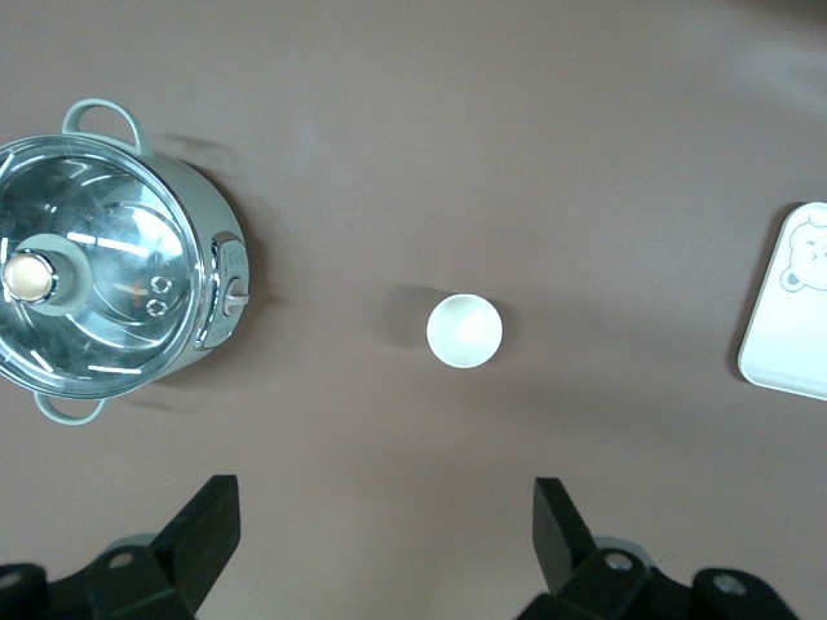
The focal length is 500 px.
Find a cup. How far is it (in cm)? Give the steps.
Location: (463, 326)
Edges: (427, 330), (502, 330)
Apparent size = 502 - 427 = 75 px
Physical size ≈ 7.6 cm
Distance = focal length * physical size / apparent size = 500 * 7.6 / 75 = 50.7 cm
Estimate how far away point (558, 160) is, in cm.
56.7
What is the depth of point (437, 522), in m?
0.64
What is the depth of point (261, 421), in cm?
61.6
